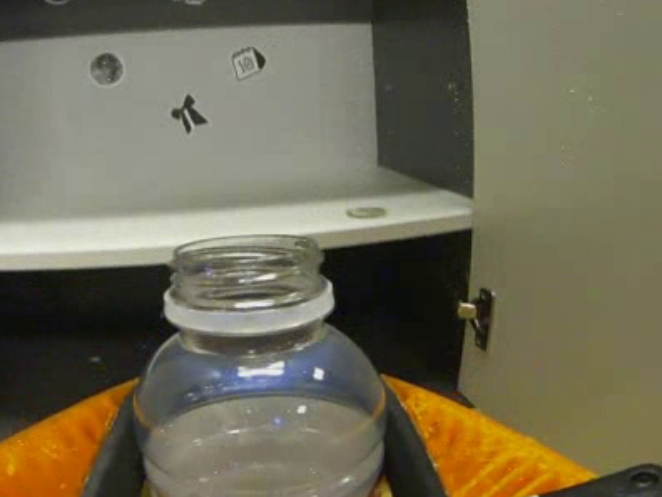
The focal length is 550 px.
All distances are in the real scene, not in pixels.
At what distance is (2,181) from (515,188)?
0.523 meters

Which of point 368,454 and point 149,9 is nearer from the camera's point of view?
point 368,454

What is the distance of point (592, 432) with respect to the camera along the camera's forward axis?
0.292 metres

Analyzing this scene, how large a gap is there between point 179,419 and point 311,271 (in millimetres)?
46

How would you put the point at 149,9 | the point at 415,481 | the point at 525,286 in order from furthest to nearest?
the point at 149,9 > the point at 525,286 > the point at 415,481

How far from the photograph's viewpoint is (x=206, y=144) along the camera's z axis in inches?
22.75

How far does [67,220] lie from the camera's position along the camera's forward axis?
1.330 feet

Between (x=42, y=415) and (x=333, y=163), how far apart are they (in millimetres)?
449

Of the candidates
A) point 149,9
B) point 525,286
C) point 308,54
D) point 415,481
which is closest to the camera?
point 415,481

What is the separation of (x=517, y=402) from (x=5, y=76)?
1.987 ft

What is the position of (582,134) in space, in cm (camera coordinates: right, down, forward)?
(14.7, -6.7, 27.8)

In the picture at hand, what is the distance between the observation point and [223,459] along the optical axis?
4.01 inches

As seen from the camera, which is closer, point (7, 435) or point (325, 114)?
point (7, 435)

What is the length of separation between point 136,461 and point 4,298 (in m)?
0.522

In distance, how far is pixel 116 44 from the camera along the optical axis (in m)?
0.505

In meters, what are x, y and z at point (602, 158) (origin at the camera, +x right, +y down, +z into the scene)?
(0.152, -0.049, 0.266)

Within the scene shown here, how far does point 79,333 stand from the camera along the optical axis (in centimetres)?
55.2

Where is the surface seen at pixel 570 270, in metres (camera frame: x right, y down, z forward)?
(0.147, 0.021, 0.306)

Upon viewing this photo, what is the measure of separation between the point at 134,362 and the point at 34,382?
0.105m

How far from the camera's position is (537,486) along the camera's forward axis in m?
0.097

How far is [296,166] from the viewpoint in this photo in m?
0.621

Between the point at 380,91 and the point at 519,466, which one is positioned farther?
the point at 380,91

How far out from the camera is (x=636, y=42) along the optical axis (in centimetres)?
22.2
